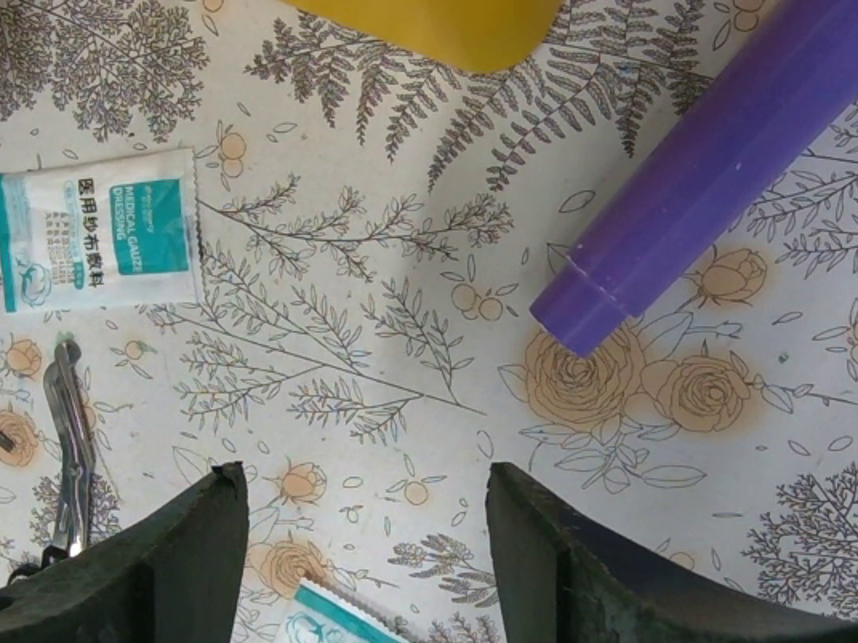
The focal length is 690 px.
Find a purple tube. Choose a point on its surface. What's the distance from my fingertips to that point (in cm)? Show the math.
Where the fingertips would meet: pixel (366, 477), depth ≈ 14.9 cm
Purple tube: pixel (828, 43), depth ≈ 18.1 cm
Forward = object depth - fingertip depth = 18.1 - 14.9 = 3.2 cm
Right of the fingertips ≈ 12.2 cm
Down from the fingertips ≈ -11.0 cm
Straight-line distance = √(forward² + right² + down²) = √(3.2² + 12.2² + (-11.0)²) = 16.7 cm
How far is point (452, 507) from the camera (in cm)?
26.6
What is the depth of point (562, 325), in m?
0.22
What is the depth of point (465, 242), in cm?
24.6
